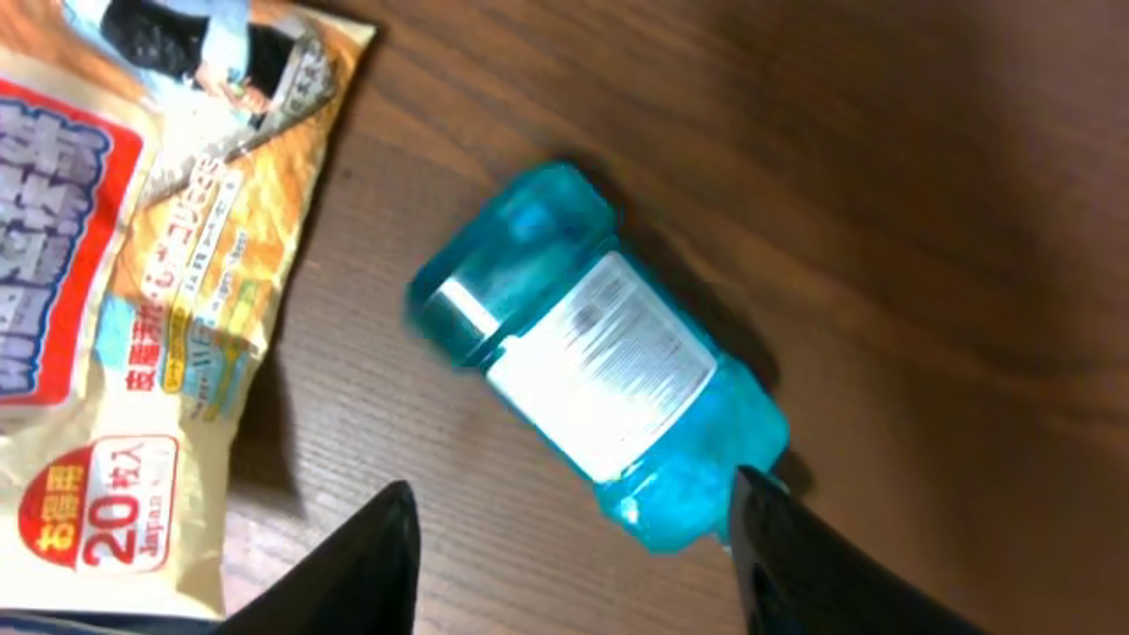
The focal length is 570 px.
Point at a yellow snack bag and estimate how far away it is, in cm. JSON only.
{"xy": [161, 265], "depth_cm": 17.7}
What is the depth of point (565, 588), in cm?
22.9
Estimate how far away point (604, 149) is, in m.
0.220
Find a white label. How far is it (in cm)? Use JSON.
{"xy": [591, 360], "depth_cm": 16.5}
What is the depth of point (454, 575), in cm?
22.3
